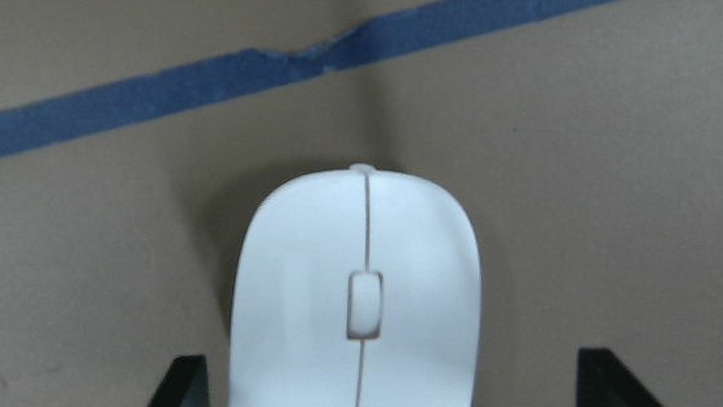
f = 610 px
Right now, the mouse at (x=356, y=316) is 1.1 inches from the gripper tips.
